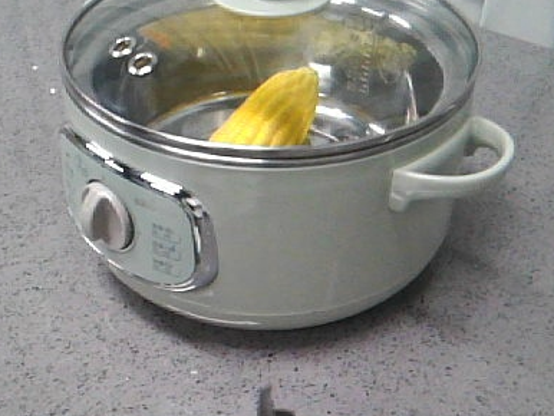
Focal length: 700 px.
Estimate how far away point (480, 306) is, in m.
0.448
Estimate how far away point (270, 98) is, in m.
0.456
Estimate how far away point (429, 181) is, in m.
0.341
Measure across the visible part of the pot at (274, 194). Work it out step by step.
Physical size ≈ 23.2 cm
Opposite edges: (67, 197), (474, 81)
Apparent size = sqrt((474 - 67)^2 + (197 - 81)^2) = 423 px
